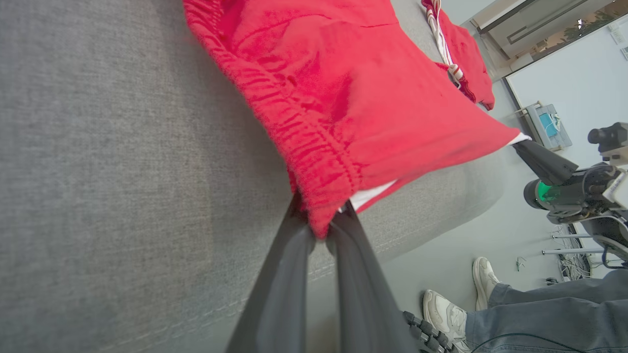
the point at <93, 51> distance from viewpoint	3.5 inches.
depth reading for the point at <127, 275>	3.6 inches.
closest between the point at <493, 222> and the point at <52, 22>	The point at <52, 22>.
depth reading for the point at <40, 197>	3.0 inches.
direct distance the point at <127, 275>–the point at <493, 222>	60.5 inches.
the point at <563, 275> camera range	71.6 inches.
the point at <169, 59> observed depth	4.2 inches.
